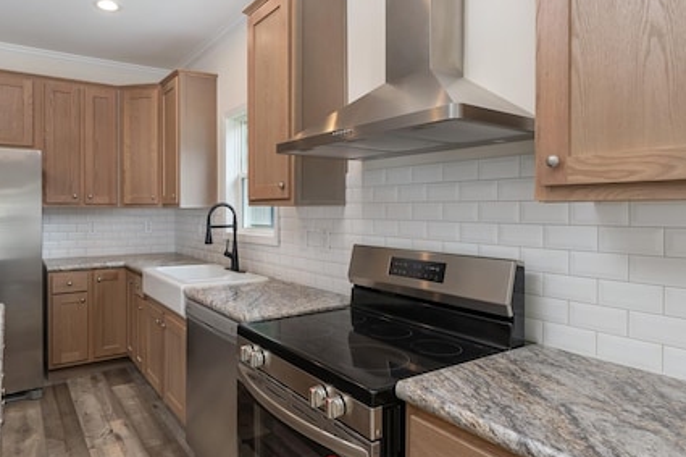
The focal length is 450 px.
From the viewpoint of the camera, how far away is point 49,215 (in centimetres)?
373

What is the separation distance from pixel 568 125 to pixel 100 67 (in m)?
4.16

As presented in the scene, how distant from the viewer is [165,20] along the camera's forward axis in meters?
3.14

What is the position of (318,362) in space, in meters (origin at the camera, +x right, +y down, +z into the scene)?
(-0.08, 0.39, 1.33)

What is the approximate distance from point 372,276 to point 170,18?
2.52m

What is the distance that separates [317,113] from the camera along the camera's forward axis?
218 cm

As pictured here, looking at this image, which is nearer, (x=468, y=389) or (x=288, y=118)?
(x=468, y=389)

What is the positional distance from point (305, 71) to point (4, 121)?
272cm

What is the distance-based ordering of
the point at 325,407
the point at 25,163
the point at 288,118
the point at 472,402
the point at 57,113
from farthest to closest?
the point at 57,113 > the point at 25,163 > the point at 288,118 > the point at 325,407 > the point at 472,402

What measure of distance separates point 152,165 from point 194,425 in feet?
7.92

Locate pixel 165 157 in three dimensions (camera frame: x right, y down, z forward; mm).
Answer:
(-1557, -621, 3716)

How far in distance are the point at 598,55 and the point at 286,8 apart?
1434 mm

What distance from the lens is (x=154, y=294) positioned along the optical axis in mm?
2786

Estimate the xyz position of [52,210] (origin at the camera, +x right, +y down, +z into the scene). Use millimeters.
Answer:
(-2635, -161, 3735)

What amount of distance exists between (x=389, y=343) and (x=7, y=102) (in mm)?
3539

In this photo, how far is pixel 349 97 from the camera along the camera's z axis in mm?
2259

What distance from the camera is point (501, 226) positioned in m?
1.67

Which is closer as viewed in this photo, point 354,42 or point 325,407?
point 325,407

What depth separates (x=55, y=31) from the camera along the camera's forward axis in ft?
10.5

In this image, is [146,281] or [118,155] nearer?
[146,281]

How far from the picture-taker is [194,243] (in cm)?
397

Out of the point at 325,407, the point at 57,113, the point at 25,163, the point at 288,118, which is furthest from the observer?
the point at 57,113

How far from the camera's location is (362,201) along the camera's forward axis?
7.23 feet
